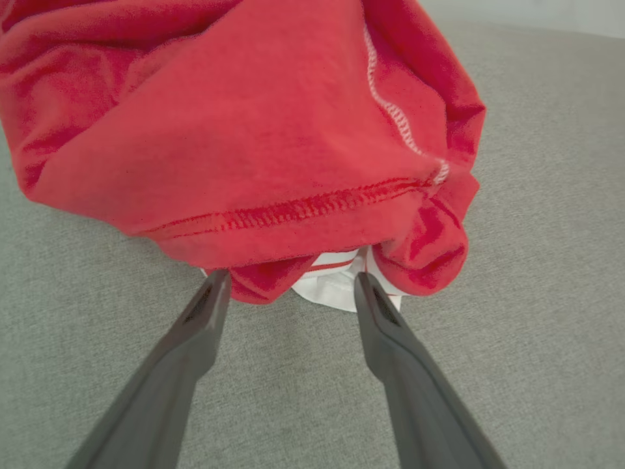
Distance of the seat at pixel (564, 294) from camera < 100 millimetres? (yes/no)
no
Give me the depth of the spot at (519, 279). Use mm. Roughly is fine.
about 177 millimetres
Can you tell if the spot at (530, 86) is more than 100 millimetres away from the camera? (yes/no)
yes
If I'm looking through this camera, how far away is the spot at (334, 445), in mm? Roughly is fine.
about 132 millimetres
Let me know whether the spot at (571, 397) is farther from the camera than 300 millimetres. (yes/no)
no
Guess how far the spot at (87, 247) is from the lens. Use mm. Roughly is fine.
about 162 millimetres
